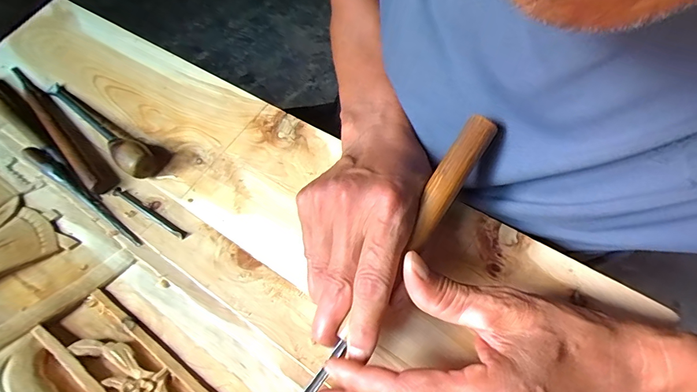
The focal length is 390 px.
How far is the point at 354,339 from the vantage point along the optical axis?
0.225m

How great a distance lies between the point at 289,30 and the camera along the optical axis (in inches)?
56.77

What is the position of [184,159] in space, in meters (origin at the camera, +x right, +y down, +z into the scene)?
(-0.153, -0.034, 0.365)

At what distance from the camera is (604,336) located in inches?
7.95

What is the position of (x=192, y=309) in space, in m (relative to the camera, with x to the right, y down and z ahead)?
(-0.114, 0.083, 0.287)

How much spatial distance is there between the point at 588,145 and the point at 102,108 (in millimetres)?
434

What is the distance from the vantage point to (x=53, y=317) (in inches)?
10.65

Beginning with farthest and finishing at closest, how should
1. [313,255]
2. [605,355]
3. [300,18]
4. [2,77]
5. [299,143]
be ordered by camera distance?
[300,18] > [2,77] > [299,143] > [313,255] > [605,355]

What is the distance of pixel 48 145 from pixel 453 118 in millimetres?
366

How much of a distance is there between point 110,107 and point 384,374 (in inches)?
15.03

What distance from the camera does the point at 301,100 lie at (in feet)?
3.968

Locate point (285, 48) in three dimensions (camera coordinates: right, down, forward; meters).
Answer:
(-0.217, -0.510, 1.356)

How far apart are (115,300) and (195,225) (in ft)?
0.261

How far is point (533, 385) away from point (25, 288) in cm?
33.8

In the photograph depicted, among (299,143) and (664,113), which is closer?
(664,113)

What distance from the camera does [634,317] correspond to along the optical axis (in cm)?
26.2

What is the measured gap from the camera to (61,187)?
0.347m

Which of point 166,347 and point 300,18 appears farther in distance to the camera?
point 300,18

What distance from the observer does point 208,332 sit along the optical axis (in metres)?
0.276

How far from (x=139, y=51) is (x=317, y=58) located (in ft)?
3.295

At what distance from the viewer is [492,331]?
210 mm

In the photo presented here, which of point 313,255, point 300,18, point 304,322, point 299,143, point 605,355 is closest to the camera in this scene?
point 605,355

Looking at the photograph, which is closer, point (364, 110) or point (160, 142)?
point (364, 110)
